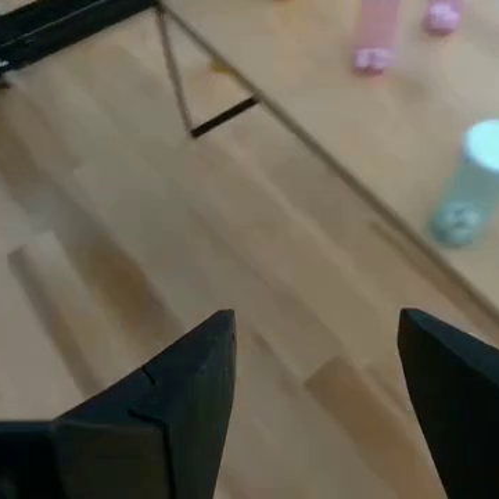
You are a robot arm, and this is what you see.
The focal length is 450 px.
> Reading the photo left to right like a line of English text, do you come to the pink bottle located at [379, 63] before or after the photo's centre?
after
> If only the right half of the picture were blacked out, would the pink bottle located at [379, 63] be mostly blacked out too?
yes
